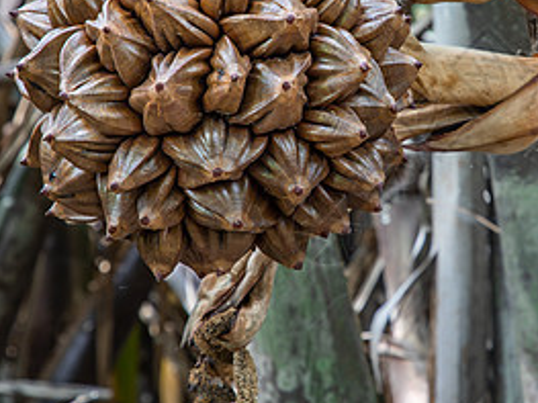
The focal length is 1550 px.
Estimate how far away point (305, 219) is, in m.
1.138
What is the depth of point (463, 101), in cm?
120.3
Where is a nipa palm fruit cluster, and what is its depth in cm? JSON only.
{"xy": [211, 82], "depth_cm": 108.5}
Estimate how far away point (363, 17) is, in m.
1.130
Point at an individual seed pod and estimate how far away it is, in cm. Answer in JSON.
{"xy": [213, 152], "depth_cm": 108.3}
